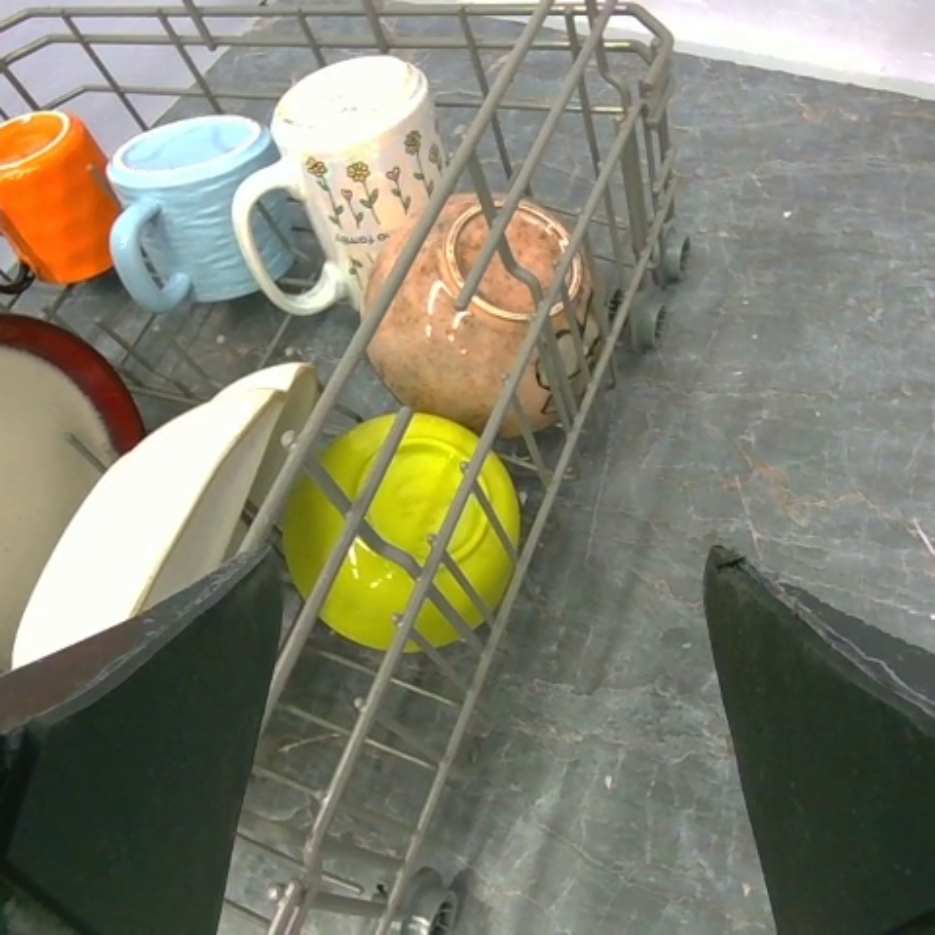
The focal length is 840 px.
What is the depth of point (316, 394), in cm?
35.2
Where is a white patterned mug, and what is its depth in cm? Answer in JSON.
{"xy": [357, 137], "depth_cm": 41.8}
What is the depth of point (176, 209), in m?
0.490
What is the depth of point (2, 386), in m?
0.380
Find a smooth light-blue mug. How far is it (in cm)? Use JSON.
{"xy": [180, 166], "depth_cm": 49.5}
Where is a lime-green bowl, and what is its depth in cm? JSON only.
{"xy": [369, 595], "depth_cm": 35.4}
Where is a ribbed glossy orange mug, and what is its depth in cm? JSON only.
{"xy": [37, 164], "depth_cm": 53.2}
